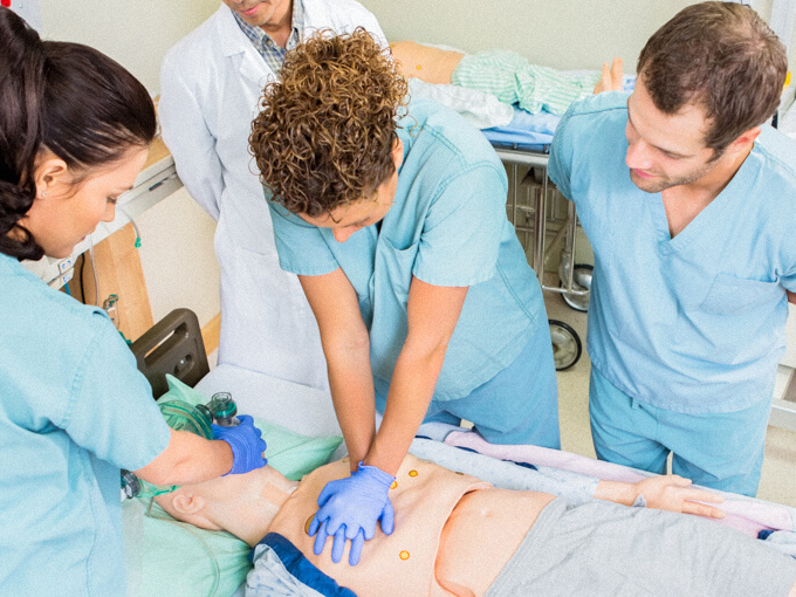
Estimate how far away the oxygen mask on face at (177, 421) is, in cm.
160.8
